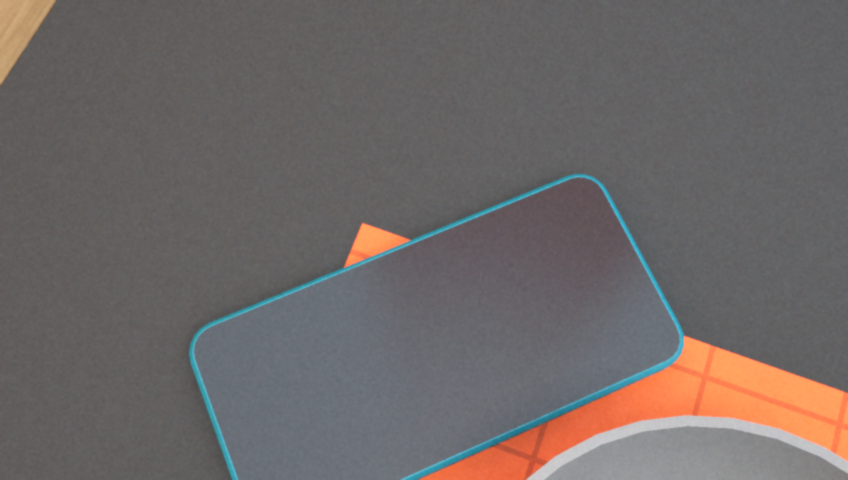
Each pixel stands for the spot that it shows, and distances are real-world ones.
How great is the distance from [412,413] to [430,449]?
0.013 m

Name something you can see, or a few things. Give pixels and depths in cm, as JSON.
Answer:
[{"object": "phone", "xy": [438, 344], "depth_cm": 31.7}]

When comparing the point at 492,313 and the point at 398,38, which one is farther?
the point at 398,38

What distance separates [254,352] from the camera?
0.316 m

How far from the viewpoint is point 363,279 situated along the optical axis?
32.4cm

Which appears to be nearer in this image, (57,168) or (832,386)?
(832,386)

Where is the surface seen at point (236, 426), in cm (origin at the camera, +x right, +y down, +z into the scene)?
(-6.2, 6.2, 30.7)

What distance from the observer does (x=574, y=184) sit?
1.103 feet

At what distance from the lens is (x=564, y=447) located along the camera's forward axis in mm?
313

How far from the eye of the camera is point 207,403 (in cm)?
31.1

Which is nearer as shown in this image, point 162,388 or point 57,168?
point 162,388

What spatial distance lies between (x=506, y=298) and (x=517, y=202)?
0.119 feet

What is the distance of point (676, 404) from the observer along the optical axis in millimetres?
318

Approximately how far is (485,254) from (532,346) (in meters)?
0.037

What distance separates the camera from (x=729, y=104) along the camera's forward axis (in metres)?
0.357

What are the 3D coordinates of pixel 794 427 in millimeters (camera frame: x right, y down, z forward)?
(127, 64, 316)

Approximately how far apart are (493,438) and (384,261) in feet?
0.236

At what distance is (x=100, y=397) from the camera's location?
1.047 ft
